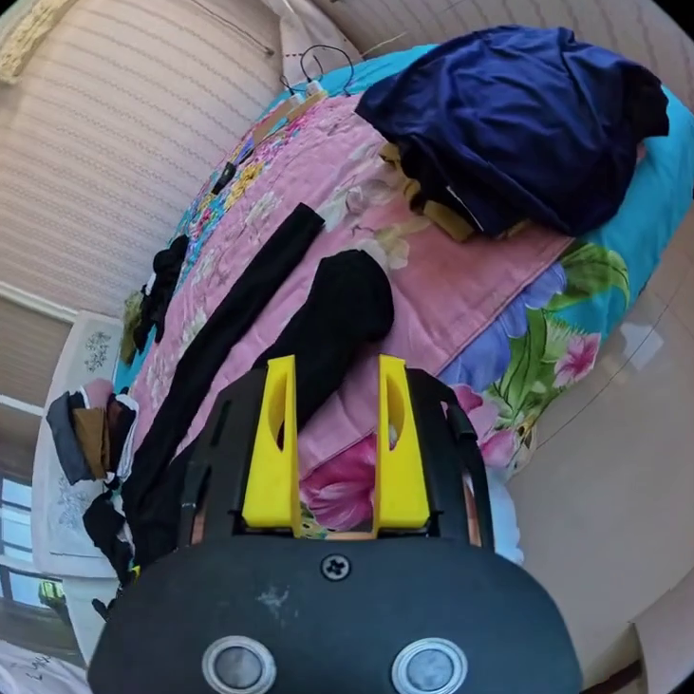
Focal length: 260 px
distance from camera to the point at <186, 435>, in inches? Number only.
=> 18.8
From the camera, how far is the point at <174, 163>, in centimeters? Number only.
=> 130.8
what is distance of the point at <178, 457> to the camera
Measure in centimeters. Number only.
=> 46.0
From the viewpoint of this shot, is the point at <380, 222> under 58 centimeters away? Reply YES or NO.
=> YES
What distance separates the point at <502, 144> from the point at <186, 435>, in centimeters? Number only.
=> 65.2
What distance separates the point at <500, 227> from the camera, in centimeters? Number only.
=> 16.7
